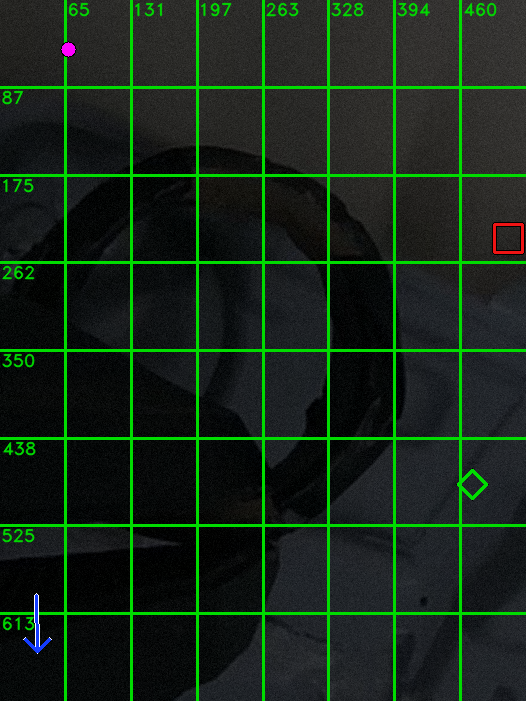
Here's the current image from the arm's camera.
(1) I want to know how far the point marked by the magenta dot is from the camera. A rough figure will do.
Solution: approximately 14 cm
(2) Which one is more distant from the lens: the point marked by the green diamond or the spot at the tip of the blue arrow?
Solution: the point marked by the green diamond
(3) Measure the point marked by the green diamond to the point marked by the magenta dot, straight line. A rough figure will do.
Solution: approximately 10 cm
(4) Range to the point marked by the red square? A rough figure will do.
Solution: approximately 17 cm
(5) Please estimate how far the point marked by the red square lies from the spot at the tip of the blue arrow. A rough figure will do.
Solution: approximately 13 cm
